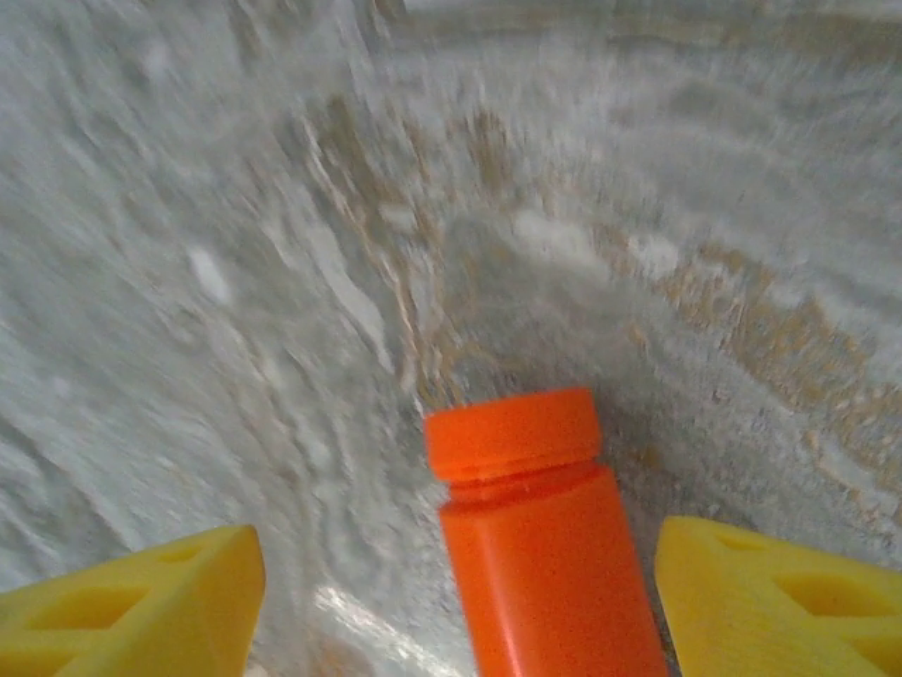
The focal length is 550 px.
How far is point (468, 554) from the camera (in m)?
0.145
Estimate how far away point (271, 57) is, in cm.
23.7
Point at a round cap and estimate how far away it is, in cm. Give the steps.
Location: (540, 430)
Edge pixels: (429, 452), (596, 420)
Size in pixels = sqrt((596 - 429)**2 + (452 - 420)**2) = 170 px
Physical size ~ 4.8 cm
Distance from the camera = focal length * physical size / size in pixels = 550 * 4.8 / 170 = 15.5 cm
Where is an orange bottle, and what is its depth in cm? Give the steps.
Location: (533, 518)
Edge pixels: (454, 569), (627, 524)
Size in pixels = sqrt((627 - 454)**2 + (569 - 524)**2) = 179 px
Physical size ~ 4.8 cm
Distance from the camera = focal length * physical size / size in pixels = 550 * 4.8 / 179 = 14.7 cm
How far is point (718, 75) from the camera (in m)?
0.171
